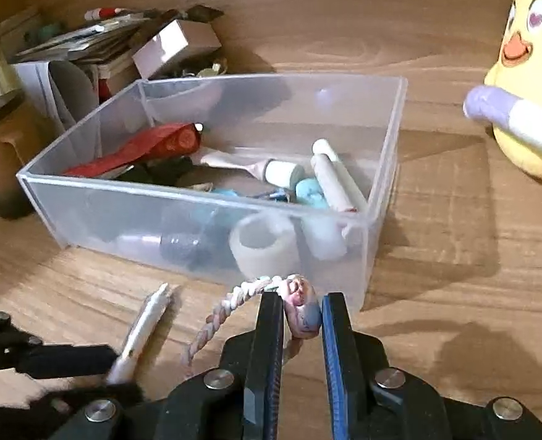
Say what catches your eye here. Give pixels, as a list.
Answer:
- clear bin [212, 196]

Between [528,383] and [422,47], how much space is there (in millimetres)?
321

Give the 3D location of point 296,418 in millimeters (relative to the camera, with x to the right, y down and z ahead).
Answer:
(11, 94, 164)

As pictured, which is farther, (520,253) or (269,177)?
(269,177)

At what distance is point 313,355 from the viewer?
0.618 feet

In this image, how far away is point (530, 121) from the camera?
0.187 metres

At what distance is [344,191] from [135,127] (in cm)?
22.3

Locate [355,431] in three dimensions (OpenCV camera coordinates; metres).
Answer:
(0.016, 0.042, 0.067)

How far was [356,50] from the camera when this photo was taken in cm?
36.6

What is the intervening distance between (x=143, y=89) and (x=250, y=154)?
0.129m

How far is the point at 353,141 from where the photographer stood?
1.002ft

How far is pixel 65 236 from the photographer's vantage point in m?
0.287

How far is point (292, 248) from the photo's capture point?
0.184 metres

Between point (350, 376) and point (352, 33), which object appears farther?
point (352, 33)

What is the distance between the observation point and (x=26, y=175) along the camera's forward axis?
0.242 meters

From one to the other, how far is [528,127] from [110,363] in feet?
0.917

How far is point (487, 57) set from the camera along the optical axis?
313 mm
